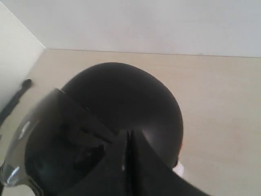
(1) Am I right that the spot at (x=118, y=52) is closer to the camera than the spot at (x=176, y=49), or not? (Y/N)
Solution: N
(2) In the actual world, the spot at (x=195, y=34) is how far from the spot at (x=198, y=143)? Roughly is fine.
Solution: 13 in
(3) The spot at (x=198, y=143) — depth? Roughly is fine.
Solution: 21 in
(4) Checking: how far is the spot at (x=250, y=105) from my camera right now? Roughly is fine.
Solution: 22 in
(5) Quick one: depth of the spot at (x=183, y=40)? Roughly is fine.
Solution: 26 in
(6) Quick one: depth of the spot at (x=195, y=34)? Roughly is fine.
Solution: 25 in
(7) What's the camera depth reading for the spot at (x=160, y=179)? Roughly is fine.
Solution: 3 in
